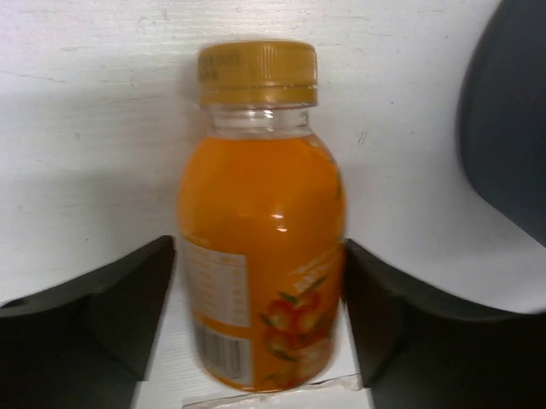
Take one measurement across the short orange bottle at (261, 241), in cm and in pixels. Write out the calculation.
Actual size ≈ 11.4 cm
Endpoints: (261, 40), (261, 391)
Apparent size = 391 − 40 = 351 px
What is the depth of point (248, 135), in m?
0.10
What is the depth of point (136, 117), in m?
0.13
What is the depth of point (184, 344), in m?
0.21
